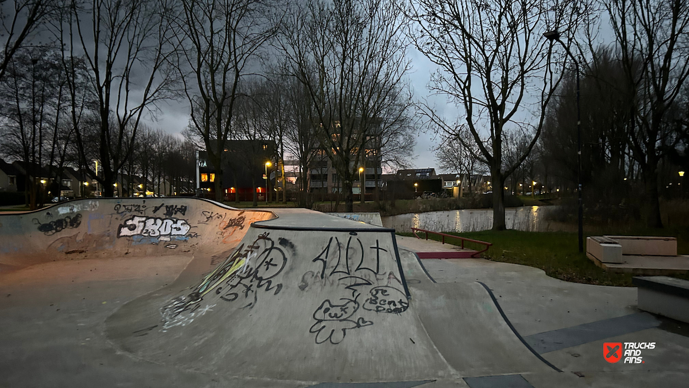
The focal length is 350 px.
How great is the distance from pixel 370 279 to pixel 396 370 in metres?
1.15

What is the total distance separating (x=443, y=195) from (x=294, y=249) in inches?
1758

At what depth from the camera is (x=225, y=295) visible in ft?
15.5

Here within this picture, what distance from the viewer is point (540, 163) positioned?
46.0 metres

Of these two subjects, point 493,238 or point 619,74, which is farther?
point 619,74

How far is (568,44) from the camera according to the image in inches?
607

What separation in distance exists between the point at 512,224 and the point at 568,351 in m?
19.4

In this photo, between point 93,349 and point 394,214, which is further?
point 394,214

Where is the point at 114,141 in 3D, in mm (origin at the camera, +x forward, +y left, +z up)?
(33656, 21784, 5021)

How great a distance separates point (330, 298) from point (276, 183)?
3821 cm

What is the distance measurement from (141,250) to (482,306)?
9.92 metres

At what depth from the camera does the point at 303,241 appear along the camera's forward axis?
4766 millimetres

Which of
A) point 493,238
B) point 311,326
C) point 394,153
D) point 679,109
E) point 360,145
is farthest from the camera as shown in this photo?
point 394,153

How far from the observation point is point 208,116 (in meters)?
16.6

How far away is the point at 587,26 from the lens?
17438 millimetres

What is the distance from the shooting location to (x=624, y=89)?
2006cm

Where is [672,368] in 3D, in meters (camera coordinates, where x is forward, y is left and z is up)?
(3.86, -3.57, -1.90)

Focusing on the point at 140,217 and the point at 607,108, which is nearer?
the point at 140,217

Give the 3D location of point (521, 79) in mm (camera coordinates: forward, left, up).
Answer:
(16312, -8150, 5273)

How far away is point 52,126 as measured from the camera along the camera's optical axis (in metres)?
26.6

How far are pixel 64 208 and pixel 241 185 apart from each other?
49537 mm

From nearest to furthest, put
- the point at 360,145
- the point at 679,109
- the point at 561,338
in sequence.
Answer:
the point at 561,338 < the point at 360,145 < the point at 679,109

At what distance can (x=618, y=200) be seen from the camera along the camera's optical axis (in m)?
21.5
